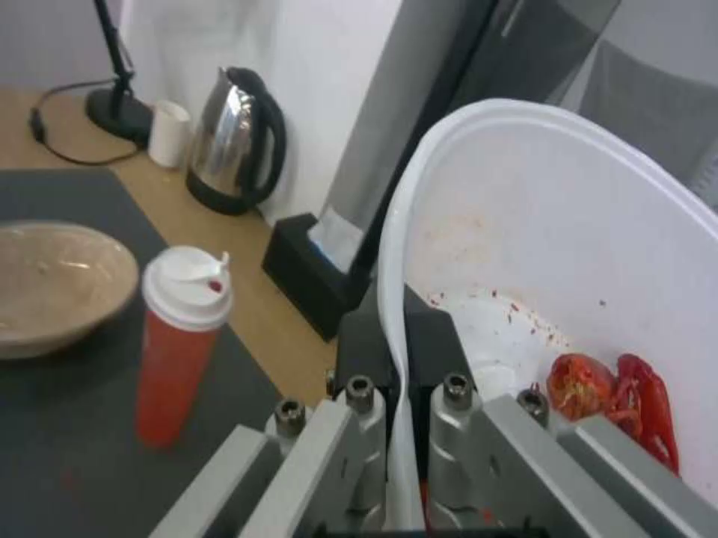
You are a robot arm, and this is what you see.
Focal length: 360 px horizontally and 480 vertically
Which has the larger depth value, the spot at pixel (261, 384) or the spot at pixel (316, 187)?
The spot at pixel (316, 187).
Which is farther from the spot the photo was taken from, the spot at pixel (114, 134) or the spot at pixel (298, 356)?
The spot at pixel (114, 134).
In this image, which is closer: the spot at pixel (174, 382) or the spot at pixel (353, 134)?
The spot at pixel (174, 382).
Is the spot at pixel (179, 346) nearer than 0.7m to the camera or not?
Yes.
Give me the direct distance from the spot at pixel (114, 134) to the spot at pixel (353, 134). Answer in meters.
0.563m.
